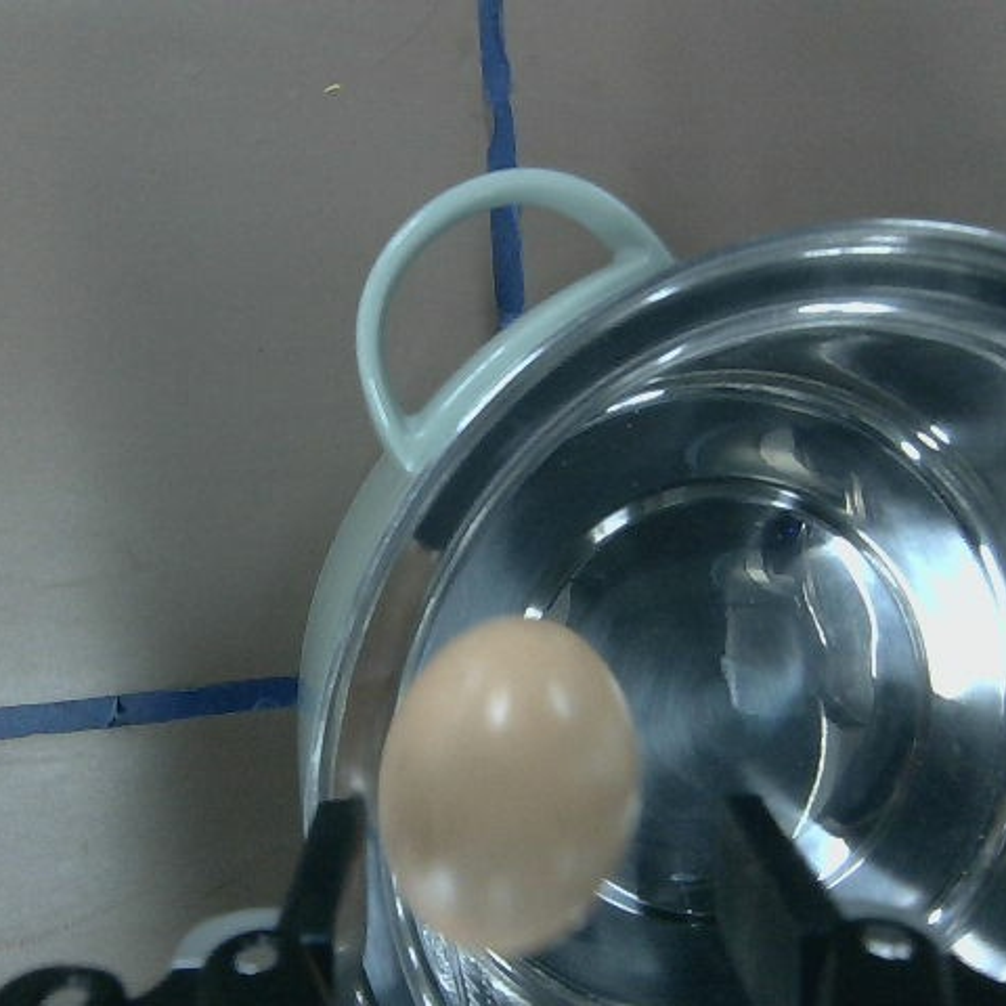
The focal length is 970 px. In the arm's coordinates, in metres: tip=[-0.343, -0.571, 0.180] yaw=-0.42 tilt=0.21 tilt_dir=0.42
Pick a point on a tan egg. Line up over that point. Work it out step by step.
Tan egg: at (510, 755)
Spot straight below the gripper: (487, 781)
Offset right in the picture ≈ 0.005 m
Offset up in the picture ≈ 0.006 m
Picture right, in the arm's axes = (cos(yaw), sin(yaw)) = (cos(-0.42), sin(-0.42)) = (0.913, -0.408)
Picture up, in the arm's axes = (-sin(yaw), cos(yaw)) = (0.408, 0.913)
Move = offset right × picture right + offset up × picture up = 0.005 × (0.913, -0.408) + 0.006 × (0.408, 0.913) = (0.007, 0.003) m
Target = tip + move = (-0.343, -0.571) + (0.007, 0.003) = (-0.336, -0.568) m
Distance to move = √(0.007² + 0.003²) = 0.008 m
Already lined up (within 0.02 m)? 0.008 < 0.02, so yes
